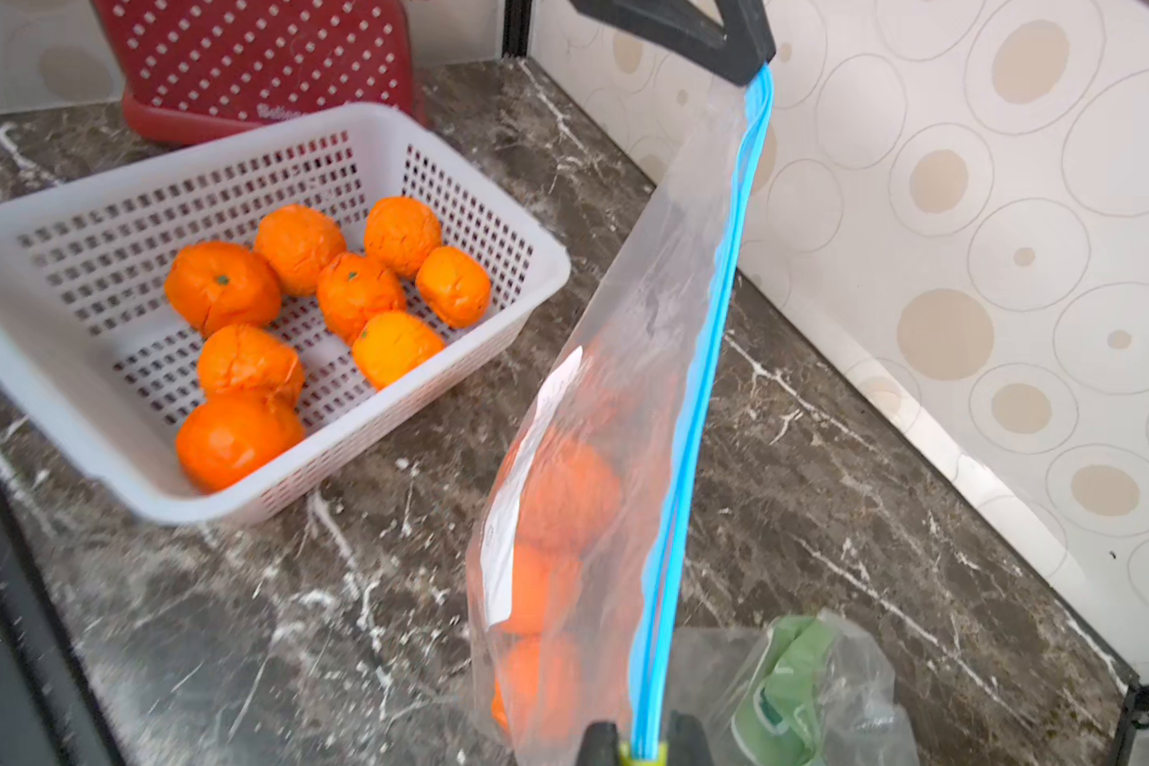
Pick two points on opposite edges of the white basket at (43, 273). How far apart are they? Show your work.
Physical size: about 36.1 cm
Edges: (33, 423), (433, 135)
Size in the image = sqrt((433 - 33)^2 + (423 - 135)^2) = 493 px
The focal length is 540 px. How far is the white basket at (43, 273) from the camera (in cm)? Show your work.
Distance from the camera = focal length * physical size / size in the image = 540 * 36.1 / 493 = 39.5 cm
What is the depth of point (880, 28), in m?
0.540
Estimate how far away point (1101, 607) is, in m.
0.618
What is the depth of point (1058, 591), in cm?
63.6
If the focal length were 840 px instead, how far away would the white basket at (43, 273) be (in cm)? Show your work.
Distance from the camera = focal length * physical size / size in the image = 840 * 36.1 / 493 = 61.5 cm
